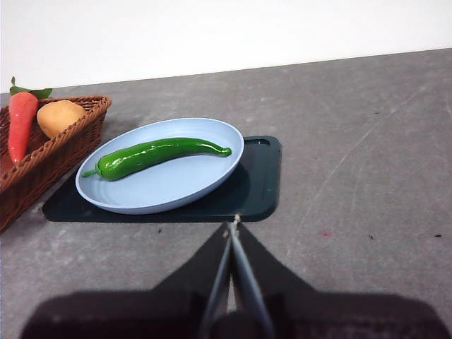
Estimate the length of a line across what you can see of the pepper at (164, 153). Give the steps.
Real size ~ 14.4 cm
Edge pixels: (95, 168), (213, 143)
Apparent size = sqrt((213 - 95)**2 + (168 - 143)**2) = 121 px
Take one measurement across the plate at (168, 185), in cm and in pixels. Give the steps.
Real size ~ 19.1 cm
Edge pixels: (77, 189), (243, 144)
Apparent size = sqrt((243 - 77)**2 + (189 - 144)**2) = 172 px
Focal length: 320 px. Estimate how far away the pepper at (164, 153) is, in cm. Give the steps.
Distance = focal length * real size / apparent size = 320 * 14.4 / 121 = 38.1 cm
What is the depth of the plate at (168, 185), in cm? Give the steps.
Distance = focal length * real size / apparent size = 320 * 19.1 / 172 = 35.5 cm
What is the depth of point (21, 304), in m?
0.264
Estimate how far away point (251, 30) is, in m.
0.677
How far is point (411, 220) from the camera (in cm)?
28.1
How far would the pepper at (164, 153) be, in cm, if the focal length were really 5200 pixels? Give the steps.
Distance = focal length * real size / apparent size = 5200 * 14.4 / 121 = 618.8 cm
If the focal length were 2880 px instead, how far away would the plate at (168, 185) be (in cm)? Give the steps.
Distance = focal length * real size / apparent size = 2880 * 19.1 / 172 = 319.8 cm
